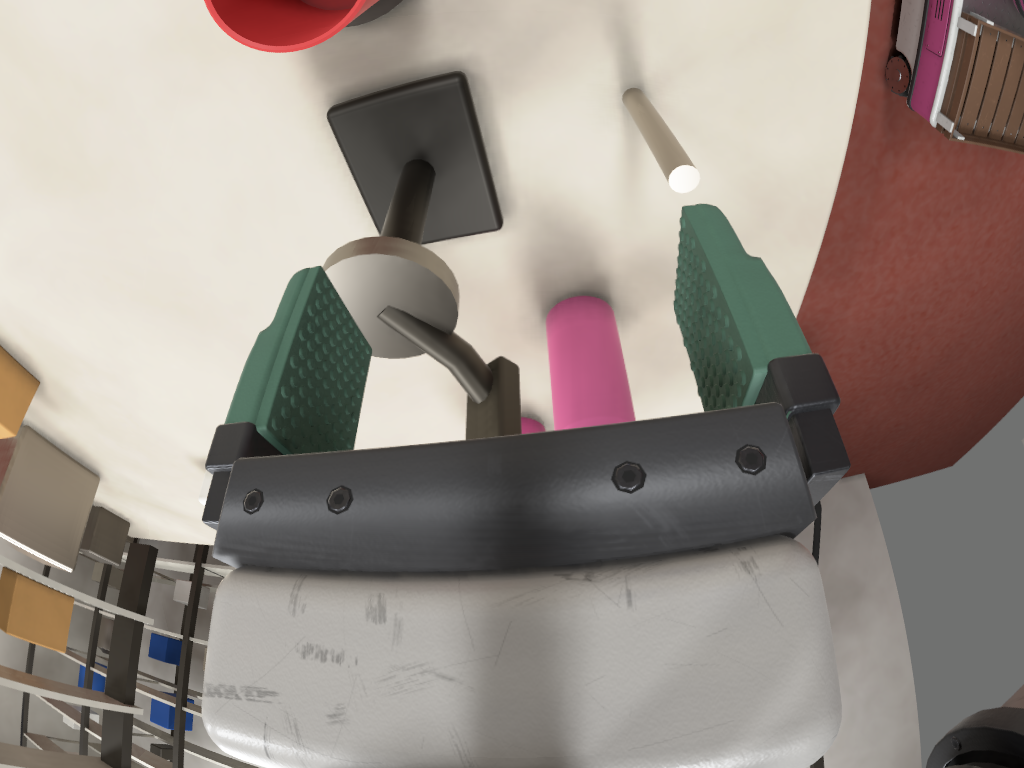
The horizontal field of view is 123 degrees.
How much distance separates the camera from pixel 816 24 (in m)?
0.256

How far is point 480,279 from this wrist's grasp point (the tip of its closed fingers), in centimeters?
38.6

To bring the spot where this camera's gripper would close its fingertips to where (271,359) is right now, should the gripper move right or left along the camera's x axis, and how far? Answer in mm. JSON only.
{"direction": "left", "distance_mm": 54}

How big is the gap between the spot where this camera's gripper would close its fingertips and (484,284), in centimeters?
39.1

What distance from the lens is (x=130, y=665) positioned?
54.49 inches

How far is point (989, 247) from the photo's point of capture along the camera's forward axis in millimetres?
1247

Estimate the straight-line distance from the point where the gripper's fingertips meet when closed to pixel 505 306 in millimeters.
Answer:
414

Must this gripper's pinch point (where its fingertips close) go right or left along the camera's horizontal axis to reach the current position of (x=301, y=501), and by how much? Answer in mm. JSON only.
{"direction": "left", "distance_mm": 32}

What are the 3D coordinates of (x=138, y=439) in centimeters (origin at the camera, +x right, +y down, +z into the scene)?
(-80.5, 12.0, 80.1)

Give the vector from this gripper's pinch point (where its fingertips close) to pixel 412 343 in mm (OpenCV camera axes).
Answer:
(-61, 2, 167)

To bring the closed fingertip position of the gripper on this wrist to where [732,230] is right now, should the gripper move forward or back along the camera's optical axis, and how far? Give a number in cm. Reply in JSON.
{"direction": "back", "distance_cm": 3.0}

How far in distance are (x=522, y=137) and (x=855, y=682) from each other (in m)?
3.812

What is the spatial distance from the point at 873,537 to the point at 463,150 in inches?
156.90

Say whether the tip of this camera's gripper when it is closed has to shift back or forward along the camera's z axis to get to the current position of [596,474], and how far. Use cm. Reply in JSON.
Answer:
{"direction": "back", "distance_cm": 6.5}

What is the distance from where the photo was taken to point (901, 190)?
113.3cm

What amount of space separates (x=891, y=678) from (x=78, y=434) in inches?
175.33

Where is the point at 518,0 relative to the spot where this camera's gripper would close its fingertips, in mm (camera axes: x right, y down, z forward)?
(6, -254, 142)

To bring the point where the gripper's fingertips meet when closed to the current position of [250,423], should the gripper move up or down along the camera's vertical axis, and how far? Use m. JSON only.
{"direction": "down", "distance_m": 0.036}

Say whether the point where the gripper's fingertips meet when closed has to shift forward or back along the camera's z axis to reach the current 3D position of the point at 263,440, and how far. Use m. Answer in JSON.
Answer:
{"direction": "back", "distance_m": 0.036}

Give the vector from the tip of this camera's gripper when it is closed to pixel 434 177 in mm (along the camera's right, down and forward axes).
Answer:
(-63, -146, 242)
